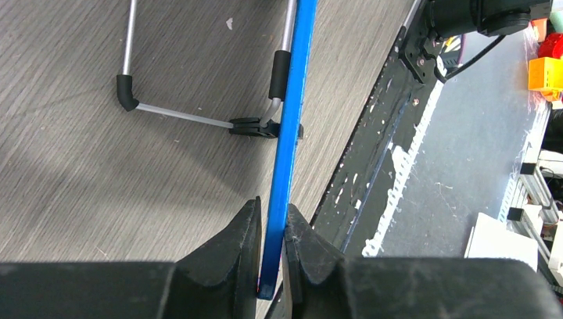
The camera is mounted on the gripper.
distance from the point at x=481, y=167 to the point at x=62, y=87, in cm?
67.1 cm
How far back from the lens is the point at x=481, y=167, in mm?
640 mm
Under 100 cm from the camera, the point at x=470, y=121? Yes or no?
yes
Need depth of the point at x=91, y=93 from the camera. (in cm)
23.9 cm
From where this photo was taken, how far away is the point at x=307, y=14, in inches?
4.4 in
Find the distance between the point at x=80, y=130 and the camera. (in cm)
23.5 cm
